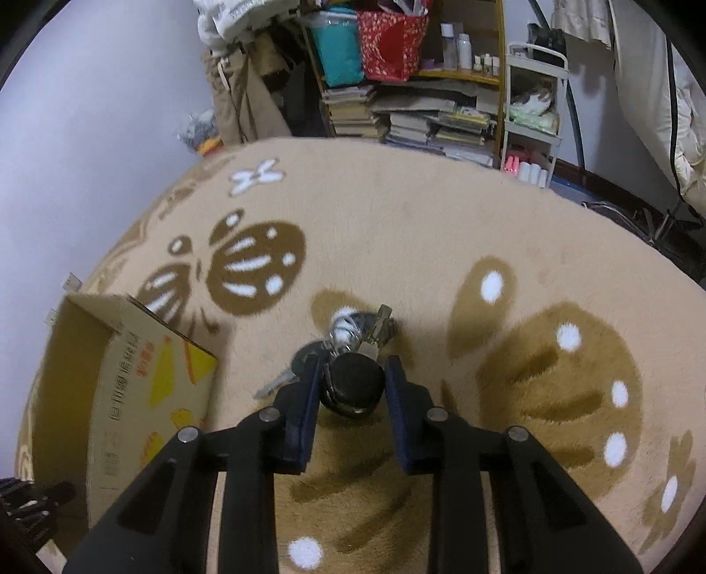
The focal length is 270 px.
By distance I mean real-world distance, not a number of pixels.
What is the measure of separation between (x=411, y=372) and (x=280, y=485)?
12.1 cm

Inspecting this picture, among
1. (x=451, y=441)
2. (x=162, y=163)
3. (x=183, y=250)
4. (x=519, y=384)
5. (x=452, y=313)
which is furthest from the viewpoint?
(x=162, y=163)

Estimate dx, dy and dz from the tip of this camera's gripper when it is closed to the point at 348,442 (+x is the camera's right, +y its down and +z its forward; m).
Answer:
(-0.003, 0.060, 0.030)

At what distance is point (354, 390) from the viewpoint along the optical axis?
0.358 ft

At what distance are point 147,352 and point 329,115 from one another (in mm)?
1062

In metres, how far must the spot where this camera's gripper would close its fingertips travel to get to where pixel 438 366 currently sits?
0.07

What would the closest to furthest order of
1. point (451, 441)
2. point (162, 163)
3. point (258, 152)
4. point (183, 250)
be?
point (451, 441) < point (183, 250) < point (258, 152) < point (162, 163)

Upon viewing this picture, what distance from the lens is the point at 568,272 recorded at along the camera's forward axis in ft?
0.60

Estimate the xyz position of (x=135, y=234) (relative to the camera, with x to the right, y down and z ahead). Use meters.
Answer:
(-0.410, -0.112, 0.390)

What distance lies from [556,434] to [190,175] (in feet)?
2.25

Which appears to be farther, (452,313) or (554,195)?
(554,195)

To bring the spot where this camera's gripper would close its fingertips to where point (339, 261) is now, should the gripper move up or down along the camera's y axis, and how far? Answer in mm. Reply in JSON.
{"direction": "up", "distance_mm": 64}

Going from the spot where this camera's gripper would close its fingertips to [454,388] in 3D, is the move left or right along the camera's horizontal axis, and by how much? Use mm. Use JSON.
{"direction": "right", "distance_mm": 67}

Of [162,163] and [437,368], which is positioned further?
[162,163]

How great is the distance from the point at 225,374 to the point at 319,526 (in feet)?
0.45

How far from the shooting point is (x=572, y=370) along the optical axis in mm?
142

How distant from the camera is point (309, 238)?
0.840 ft

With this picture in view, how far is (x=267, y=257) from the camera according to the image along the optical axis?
0.25m

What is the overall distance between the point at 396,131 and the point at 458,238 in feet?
2.82

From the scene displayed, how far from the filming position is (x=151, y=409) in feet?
0.42

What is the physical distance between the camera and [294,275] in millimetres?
234

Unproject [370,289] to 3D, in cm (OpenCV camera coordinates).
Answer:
(1.5, -0.3, 21.4)

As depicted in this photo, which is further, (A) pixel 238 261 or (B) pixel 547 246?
(A) pixel 238 261

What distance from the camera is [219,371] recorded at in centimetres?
20.1

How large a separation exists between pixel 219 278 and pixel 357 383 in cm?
20.1

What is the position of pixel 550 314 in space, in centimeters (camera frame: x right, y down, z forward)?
(15.3, 1.6, 16.9)

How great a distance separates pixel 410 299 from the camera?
0.20m
